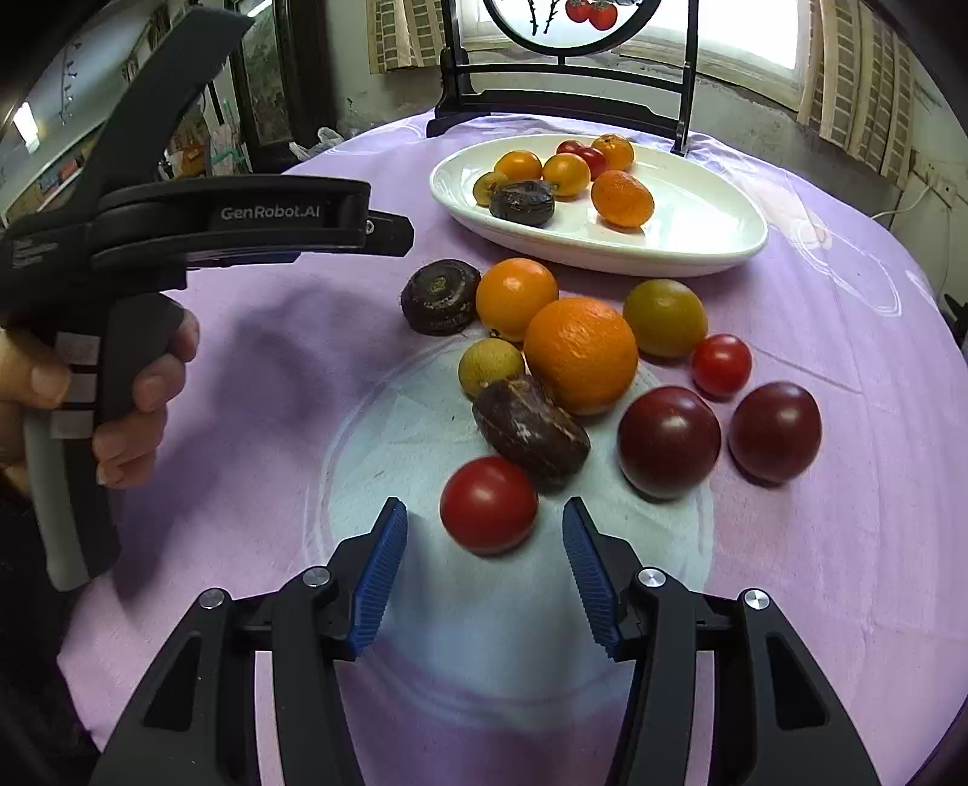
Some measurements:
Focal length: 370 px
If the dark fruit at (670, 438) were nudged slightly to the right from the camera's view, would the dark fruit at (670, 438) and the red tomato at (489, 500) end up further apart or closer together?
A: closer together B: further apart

B

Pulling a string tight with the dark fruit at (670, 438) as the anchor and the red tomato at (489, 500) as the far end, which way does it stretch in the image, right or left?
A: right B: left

B

